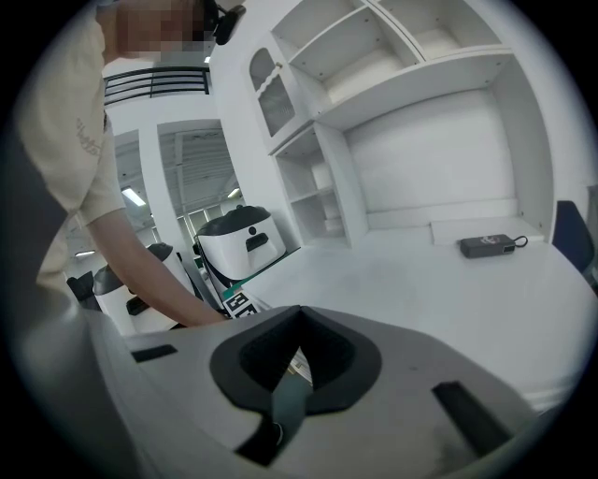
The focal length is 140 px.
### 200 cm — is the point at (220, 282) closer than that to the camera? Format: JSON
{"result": true}

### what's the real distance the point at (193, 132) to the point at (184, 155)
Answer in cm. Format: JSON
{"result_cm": 102.4}

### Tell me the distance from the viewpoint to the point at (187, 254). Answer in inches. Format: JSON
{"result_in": 46.5}

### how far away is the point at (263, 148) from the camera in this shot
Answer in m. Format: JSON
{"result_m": 1.022}

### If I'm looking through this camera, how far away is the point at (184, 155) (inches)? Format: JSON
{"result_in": 79.4}

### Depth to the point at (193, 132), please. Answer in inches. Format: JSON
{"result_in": 53.5}

